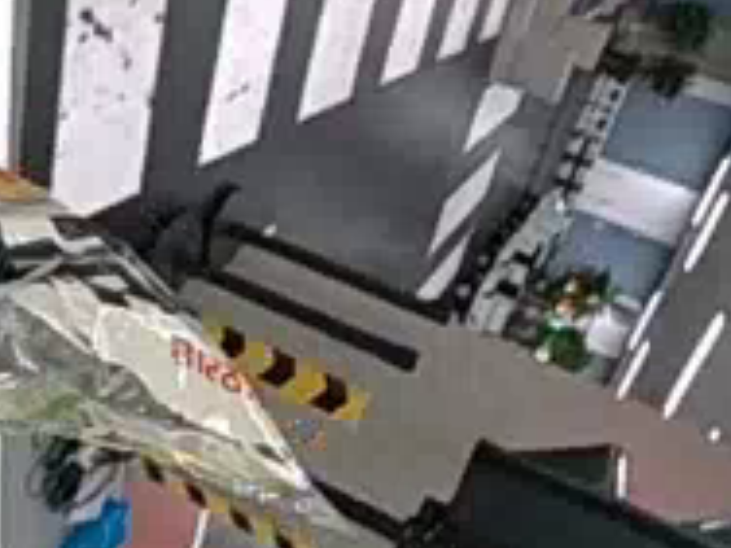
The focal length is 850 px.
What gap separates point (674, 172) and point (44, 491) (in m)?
12.576

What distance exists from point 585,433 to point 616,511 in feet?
3.747

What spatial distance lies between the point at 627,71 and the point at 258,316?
11.499m

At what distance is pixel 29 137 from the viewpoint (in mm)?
1863

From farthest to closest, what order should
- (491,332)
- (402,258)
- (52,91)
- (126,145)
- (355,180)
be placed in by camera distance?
(491,332), (402,258), (355,180), (126,145), (52,91)

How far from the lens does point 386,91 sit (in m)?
4.251

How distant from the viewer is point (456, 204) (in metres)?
7.383

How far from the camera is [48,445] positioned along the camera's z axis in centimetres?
248.8

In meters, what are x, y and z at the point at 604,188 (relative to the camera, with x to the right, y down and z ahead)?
(3.754, -1.342, 13.997)

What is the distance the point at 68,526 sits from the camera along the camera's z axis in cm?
284.9

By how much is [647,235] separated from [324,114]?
11261mm

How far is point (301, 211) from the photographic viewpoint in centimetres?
381.1

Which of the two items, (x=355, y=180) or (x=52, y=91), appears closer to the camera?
(x=52, y=91)

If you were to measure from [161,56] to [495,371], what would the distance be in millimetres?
1584

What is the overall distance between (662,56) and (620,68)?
59.2 cm

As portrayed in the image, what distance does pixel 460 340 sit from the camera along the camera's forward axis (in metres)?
3.184

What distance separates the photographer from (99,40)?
6.464 ft

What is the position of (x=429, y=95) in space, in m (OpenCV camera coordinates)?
(0.357, -1.045, 5.087)

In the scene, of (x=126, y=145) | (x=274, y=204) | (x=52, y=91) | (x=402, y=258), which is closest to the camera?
(x=52, y=91)

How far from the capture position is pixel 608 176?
13920 mm

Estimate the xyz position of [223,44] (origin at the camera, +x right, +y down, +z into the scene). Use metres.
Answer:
(-0.432, -0.686, 2.536)

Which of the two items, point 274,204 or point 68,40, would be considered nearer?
point 68,40

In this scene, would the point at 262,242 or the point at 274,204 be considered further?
the point at 274,204
